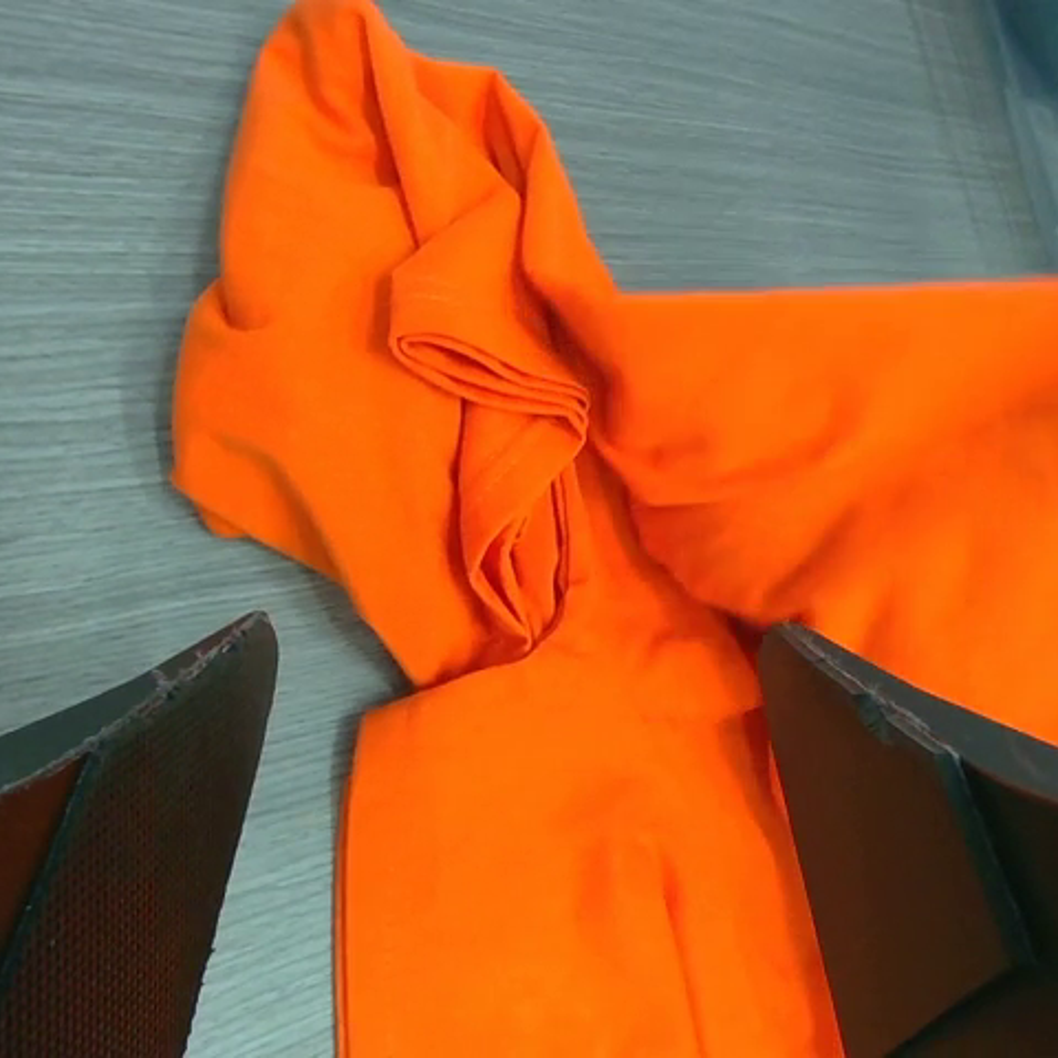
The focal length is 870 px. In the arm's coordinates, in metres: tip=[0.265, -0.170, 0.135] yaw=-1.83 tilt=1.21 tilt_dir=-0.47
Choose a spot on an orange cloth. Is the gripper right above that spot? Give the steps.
Orange cloth: pixel (549, 472)
Going straight down, the gripper lands at: (327, 697)
Gap right in the image ≈ 0.050 m
Gap up in the image ≈ 0.064 m
Image right, in the arm's axes = (cos(yaw), sin(yaw)) = (cos(-1.83), sin(-1.83)) = (-0.256, -0.967)
Image up, in the arm's axes = (-sin(yaw), cos(yaw)) = (0.967, -0.256)
Move = gap right × image right + gap up × image up = 0.050 × (-0.256, -0.967) + 0.064 × (0.967, -0.256) = (0.049, -0.065) m
Target = tip + move = (0.265, -0.170) + (0.049, -0.065) = (0.314, -0.235) m
Distance to move = √(0.049² + (-0.065)²) = 0.081 m
Lined up (within 0.02 m)? 0.081 ≥ 0.02, so no
